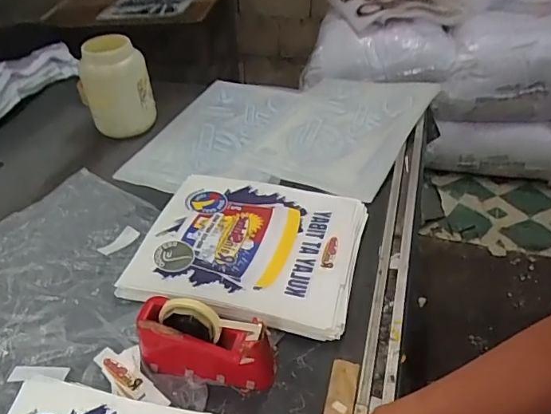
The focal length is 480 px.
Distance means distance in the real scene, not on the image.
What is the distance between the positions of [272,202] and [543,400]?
0.616m

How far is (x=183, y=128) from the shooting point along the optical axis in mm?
1269

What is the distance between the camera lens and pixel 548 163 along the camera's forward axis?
2.022m

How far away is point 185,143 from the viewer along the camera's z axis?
1.220 m

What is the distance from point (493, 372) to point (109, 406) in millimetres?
490

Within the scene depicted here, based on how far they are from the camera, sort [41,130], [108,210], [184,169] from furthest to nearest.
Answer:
[41,130] > [184,169] > [108,210]

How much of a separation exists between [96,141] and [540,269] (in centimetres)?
158.5

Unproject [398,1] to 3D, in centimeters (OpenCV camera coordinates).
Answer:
(43.5, -73.2, 182.8)

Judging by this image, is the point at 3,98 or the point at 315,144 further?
the point at 3,98

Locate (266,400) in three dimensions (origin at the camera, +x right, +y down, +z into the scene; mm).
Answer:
(-13, 280, 668)

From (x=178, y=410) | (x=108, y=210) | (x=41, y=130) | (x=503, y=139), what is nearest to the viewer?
(x=178, y=410)

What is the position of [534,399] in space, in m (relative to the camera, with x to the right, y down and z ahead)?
(0.251, 0.187, 0.466)

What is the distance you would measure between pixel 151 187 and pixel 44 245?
0.276 metres

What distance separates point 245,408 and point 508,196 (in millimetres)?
1776

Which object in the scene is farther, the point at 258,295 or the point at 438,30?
the point at 438,30

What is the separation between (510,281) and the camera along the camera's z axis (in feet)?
5.816

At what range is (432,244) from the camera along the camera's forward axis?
6.276ft

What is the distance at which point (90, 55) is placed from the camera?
1261 mm

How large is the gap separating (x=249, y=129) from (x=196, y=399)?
78.6 centimetres

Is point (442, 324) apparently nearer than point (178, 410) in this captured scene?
No

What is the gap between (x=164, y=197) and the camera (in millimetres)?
1092

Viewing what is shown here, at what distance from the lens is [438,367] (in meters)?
1.611

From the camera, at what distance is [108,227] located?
3.219 feet
